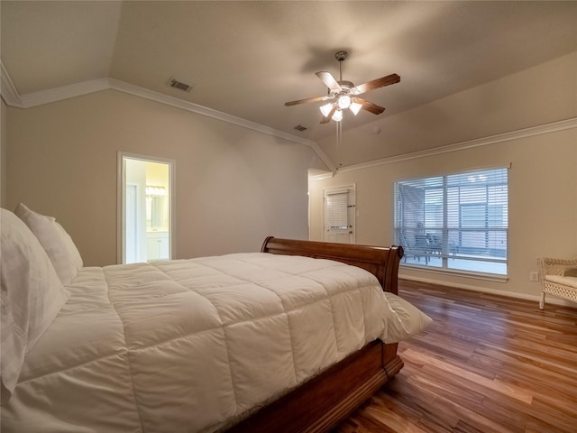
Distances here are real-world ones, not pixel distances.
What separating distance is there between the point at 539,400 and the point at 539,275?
2.66 metres

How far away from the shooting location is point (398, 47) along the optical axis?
2.47m

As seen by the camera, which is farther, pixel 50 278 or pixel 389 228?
pixel 389 228

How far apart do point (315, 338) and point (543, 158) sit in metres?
4.38

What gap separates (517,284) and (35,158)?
255 inches

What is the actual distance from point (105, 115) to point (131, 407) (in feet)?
11.4

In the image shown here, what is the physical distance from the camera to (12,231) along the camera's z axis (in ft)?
2.46

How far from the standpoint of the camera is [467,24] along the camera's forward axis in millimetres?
2193

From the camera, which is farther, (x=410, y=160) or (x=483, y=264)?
(x=410, y=160)

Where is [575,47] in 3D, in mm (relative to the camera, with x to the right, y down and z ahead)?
(2888, -1700, 2467)

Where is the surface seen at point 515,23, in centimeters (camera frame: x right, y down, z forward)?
(202, -172, 218)

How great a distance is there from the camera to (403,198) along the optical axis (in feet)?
16.5

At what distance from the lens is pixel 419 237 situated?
4.85 meters

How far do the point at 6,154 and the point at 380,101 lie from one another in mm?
4546

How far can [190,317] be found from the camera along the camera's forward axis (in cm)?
90

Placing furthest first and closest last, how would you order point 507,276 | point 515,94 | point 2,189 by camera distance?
point 507,276, point 515,94, point 2,189

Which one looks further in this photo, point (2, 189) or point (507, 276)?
point (507, 276)

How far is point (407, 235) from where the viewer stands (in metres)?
4.98

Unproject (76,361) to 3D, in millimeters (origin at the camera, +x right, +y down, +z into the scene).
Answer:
(-588, 401, 680)

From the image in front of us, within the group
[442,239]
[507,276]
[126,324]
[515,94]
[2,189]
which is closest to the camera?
[126,324]

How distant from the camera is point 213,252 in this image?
3.88 m

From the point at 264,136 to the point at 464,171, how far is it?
11.7 feet

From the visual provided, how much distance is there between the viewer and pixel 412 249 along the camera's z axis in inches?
195
